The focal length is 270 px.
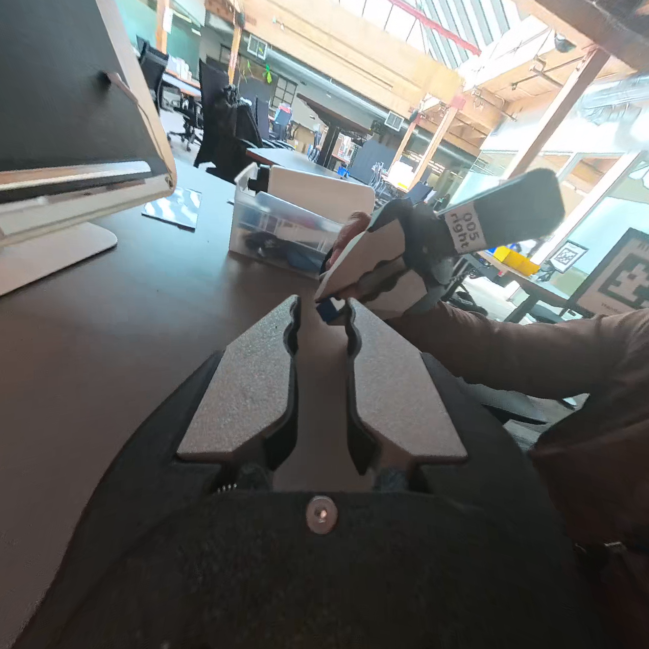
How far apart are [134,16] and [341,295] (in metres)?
7.719

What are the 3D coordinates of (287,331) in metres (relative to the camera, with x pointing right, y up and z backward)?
(-0.014, -0.003, -0.105)

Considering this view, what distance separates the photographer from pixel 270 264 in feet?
1.460

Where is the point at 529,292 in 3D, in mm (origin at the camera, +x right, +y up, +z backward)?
(1372, 211, -1820)

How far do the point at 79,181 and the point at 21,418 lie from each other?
16.6 centimetres

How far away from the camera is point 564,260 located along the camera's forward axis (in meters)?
2.695

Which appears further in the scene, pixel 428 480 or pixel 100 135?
pixel 100 135

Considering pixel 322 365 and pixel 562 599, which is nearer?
pixel 562 599

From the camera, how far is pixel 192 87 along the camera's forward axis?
144.39 inches

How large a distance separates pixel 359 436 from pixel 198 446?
4.0 cm

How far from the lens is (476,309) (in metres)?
3.227

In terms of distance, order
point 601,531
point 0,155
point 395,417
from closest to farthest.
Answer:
point 395,417 < point 0,155 < point 601,531

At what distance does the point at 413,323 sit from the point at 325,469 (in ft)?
0.792

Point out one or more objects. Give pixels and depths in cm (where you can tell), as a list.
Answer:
- clear plastic box [281,232]
- table [105,316]: 23.6 cm
- monitor [70,88]: 20.7 cm
- block [327,312]: 16.5 cm

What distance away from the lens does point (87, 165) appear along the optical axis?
0.697ft

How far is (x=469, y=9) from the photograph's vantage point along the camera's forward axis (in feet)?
13.632

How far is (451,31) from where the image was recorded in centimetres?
460.7

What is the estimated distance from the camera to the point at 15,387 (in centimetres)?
16.8
